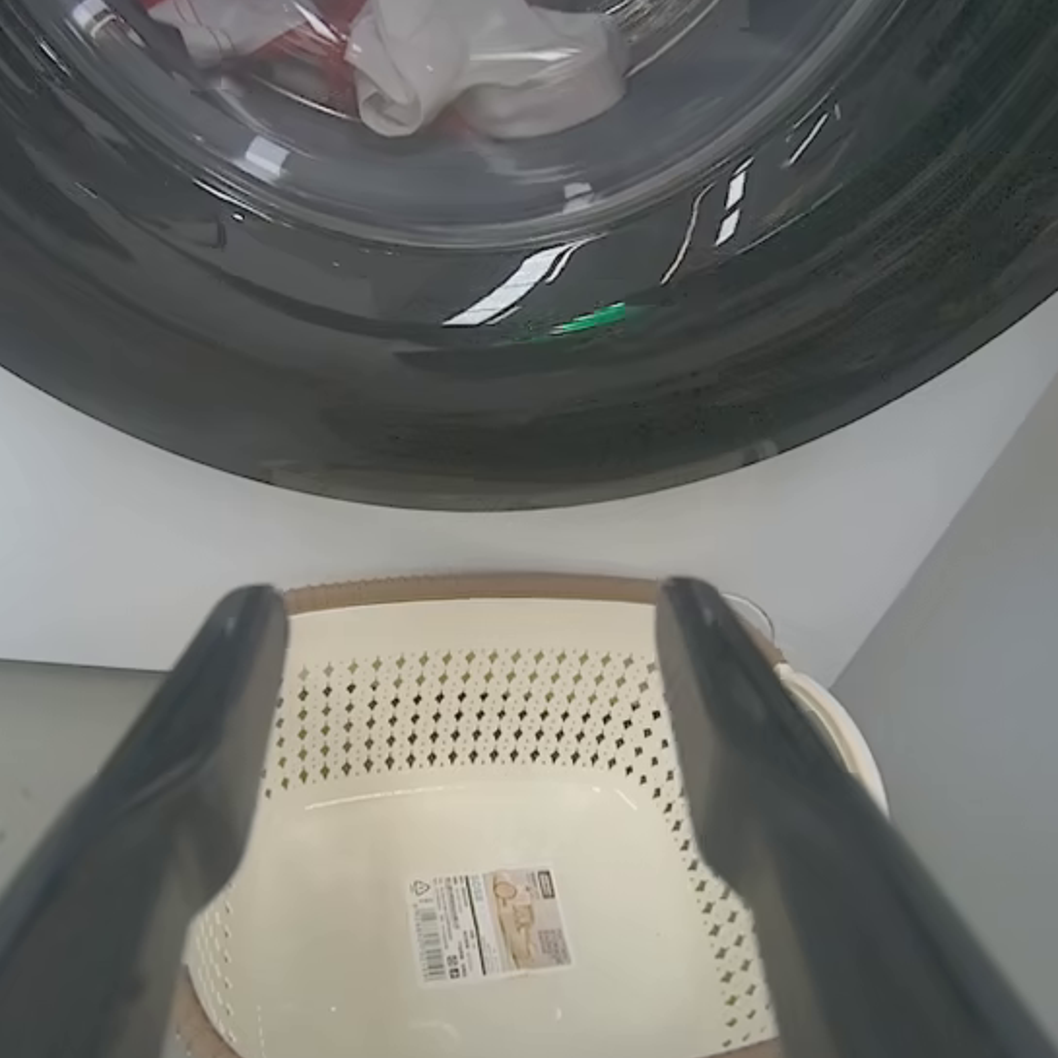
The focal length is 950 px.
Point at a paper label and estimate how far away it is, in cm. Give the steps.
Pixel: (482, 917)
Opposite edges: (414, 933), (562, 915)
Size in pixels = sqrt((562 - 414)^2 + (933 - 915)^2) = 149 px
Actual size ≈ 8.1 cm
Depth = focal length * actual size / size in pixels = 950 * 8.1 / 149 = 51.6 cm
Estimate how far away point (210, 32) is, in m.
0.365
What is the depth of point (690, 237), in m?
0.350
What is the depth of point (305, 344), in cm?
35.1
